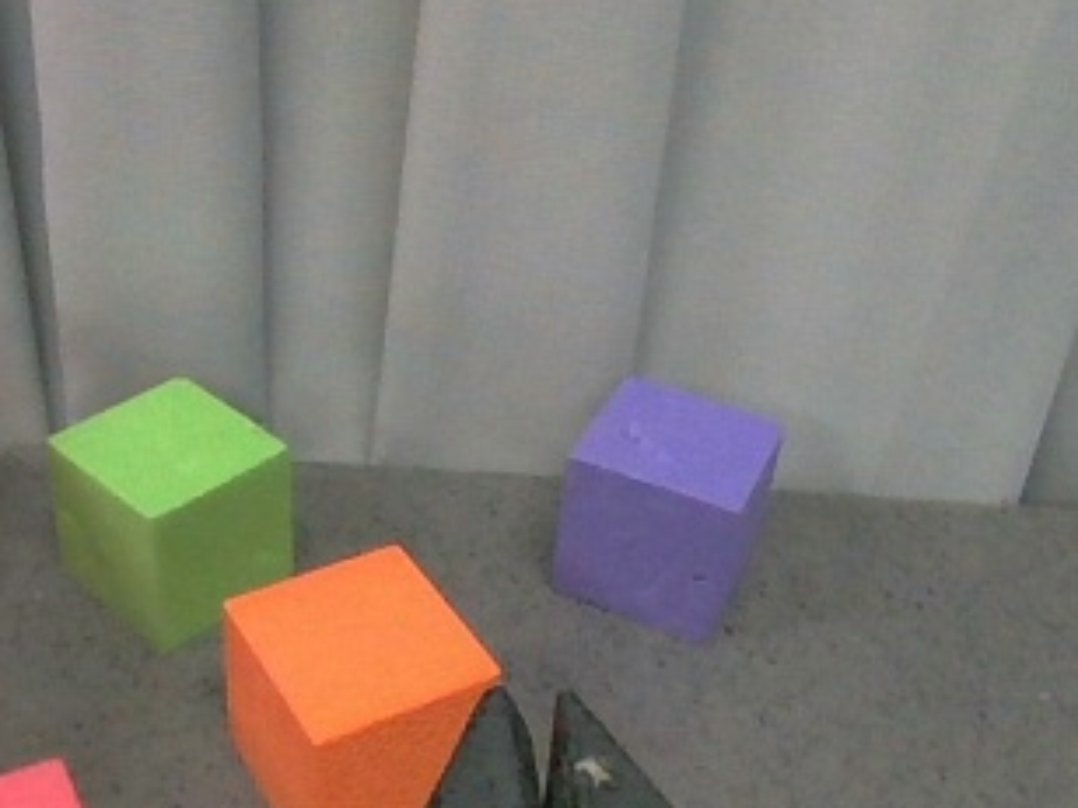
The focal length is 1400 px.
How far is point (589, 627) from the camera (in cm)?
50.5
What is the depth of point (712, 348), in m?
0.55
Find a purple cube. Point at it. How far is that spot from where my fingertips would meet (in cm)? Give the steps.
Where the fingertips would meet: at (524, 742), depth ≈ 10.2 cm
Purple cube: at (670, 470), depth ≈ 47.6 cm
Forward = object depth - fingertip depth = 47.6 - 10.2 = 37.4 cm
Right of the fingertips ≈ 8.8 cm
Down from the fingertips ≈ -2.5 cm
Distance = sqrt(forward^2 + right^2 + down^2) = sqrt(37.4^2 + 8.8^2 + (-2.5)^2) = 38.5 cm
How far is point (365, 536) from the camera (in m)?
0.54
